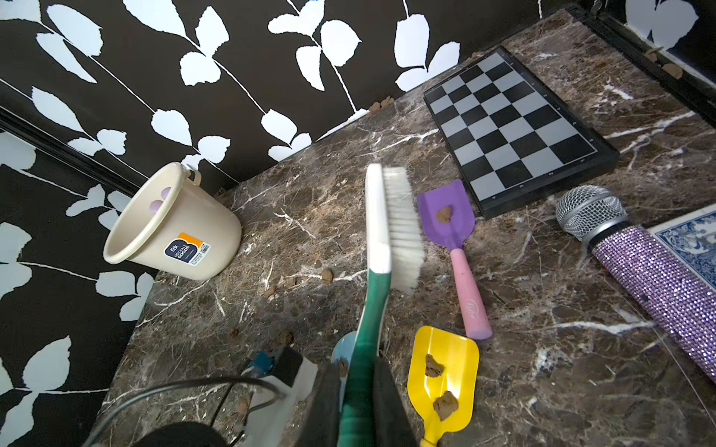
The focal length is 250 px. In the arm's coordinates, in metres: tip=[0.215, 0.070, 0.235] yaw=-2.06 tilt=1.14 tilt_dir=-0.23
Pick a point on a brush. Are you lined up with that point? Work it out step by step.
Brush: at (377, 232)
Where the gripper would land, going straight down: (356, 372)
Gap right in the image ≈ 0.010 m
Gap up in the image ≈ 0.061 m
Image right, in the arm's axes = (cos(yaw), sin(yaw)) = (cos(-2.06), sin(-2.06)) = (-0.470, -0.883)
Image up, in the arm's axes = (-sin(yaw), cos(yaw)) = (0.883, -0.470)
Move = gap right · image right + gap up · image up = 0.010 · (-0.470, -0.883) + 0.061 · (0.883, -0.470) = (0.049, -0.037) m
Goal = tip + move = (0.215, 0.070) + (0.049, -0.037) = (0.264, 0.033) m
Length of the move = √(0.049² + (-0.037)²) = 0.061 m
Lined up (within 0.02 m)? 0.061 ≥ 0.02, so no
